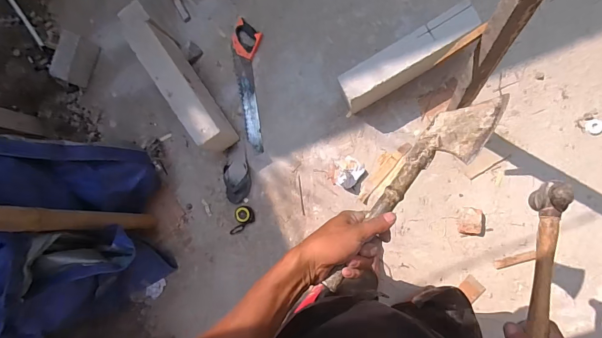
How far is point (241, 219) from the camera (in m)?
1.356
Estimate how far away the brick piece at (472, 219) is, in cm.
127.7
